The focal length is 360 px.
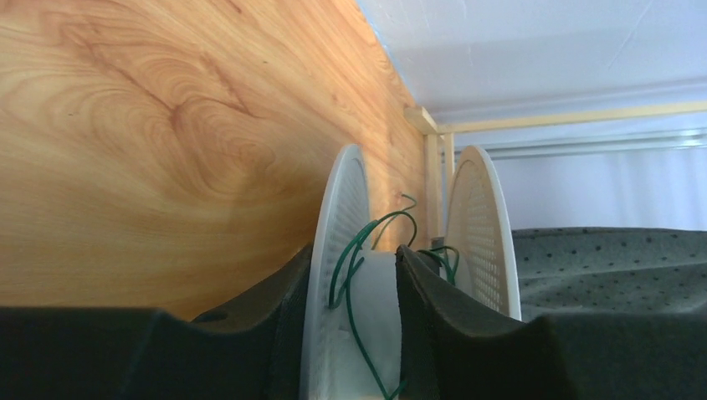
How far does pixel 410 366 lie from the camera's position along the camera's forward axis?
0.105 metres

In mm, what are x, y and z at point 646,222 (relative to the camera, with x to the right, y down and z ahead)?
(562, 42, 674)

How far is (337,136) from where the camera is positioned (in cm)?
25.6

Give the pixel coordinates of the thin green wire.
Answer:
[354, 275]

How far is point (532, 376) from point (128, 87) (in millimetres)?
123

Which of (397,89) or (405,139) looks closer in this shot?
(397,89)

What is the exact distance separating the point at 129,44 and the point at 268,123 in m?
0.072

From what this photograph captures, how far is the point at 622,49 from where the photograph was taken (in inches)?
14.81

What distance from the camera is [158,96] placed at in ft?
0.387

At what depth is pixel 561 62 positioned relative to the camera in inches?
15.89

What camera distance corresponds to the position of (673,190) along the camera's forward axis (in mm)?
664

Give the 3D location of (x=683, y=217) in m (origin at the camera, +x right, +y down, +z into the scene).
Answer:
(0.616, 0.032, 0.655)

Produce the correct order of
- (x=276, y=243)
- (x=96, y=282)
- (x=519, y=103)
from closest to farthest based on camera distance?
(x=96, y=282), (x=276, y=243), (x=519, y=103)

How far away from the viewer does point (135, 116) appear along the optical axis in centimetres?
11.0

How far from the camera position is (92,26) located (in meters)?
0.099

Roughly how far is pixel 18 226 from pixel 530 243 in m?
0.366

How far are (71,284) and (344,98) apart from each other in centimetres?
21.2

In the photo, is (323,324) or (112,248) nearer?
(112,248)
